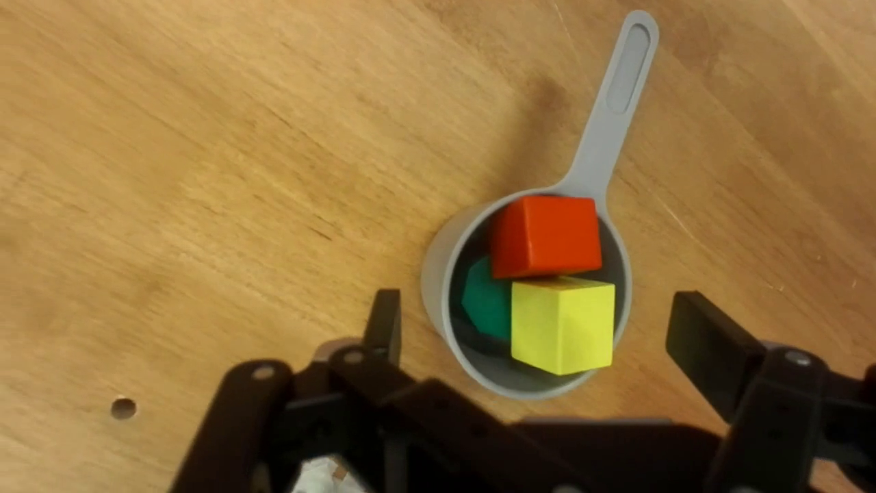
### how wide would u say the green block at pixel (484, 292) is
About 2.1 centimetres, judging by the image.

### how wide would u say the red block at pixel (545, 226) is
About 3.0 centimetres, judging by the image.

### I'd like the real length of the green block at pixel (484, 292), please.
That's around 3.4 centimetres.

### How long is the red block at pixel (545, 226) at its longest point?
It comes to about 4.2 centimetres.

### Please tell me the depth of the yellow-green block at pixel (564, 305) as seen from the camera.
19.5 centimetres from the camera.

